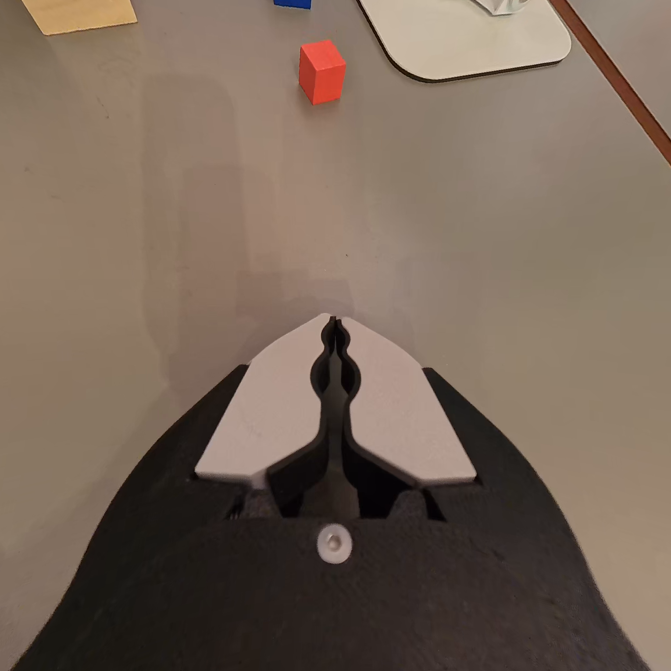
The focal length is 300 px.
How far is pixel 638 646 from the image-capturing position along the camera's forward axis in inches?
5.45

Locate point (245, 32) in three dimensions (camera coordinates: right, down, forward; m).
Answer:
(-0.058, -0.196, 0.192)

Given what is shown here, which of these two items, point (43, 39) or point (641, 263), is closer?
point (43, 39)

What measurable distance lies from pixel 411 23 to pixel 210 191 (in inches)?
7.88

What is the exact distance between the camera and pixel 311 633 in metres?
0.041

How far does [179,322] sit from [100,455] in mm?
63

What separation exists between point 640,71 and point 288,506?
43.1 cm

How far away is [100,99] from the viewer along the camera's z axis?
6.40 inches

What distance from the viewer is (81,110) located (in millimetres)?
159

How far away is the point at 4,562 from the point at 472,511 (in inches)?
6.49

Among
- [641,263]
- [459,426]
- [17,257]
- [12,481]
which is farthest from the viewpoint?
[641,263]

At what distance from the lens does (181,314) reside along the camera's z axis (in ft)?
0.466

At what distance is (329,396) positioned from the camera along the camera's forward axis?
0.145m

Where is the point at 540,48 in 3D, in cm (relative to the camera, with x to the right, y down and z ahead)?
(16.1, -22.5, 23.3)

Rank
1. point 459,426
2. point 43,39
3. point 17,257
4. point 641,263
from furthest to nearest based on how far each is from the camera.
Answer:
point 641,263 → point 43,39 → point 17,257 → point 459,426

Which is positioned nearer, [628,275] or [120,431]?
[120,431]

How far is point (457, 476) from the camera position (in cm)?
6.5

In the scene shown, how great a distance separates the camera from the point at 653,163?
22.8 centimetres

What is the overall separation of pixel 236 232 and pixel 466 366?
0.143 m

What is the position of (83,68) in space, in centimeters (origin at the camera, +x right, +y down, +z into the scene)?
(-14.1, -14.9, 16.5)

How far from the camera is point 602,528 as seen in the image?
15.0 centimetres

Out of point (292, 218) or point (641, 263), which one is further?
point (641, 263)

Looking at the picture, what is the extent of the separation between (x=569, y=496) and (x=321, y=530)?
0.165 metres
